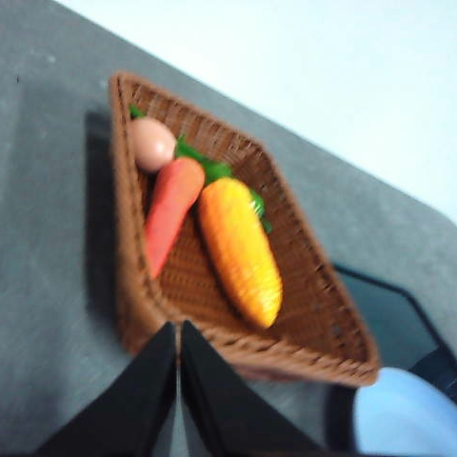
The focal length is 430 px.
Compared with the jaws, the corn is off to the right.
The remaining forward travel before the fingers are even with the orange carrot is 0.24 m.
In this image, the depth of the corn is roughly 0.34 m.
